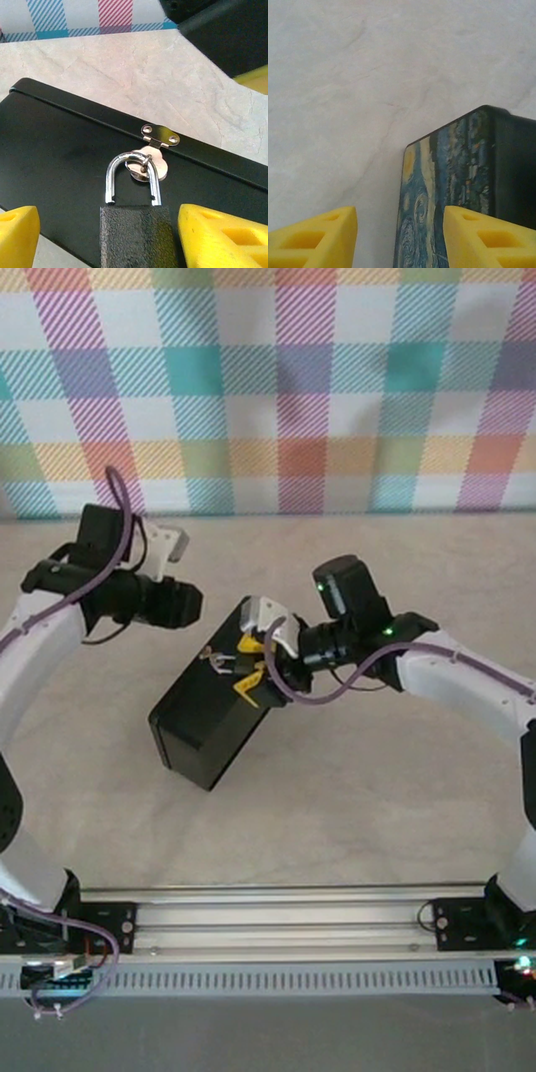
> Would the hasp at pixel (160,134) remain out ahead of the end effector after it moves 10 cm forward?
No
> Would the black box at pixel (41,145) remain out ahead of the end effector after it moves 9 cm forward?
No
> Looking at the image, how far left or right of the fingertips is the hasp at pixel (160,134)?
3.1 cm right
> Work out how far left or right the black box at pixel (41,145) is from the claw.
4.1 cm left
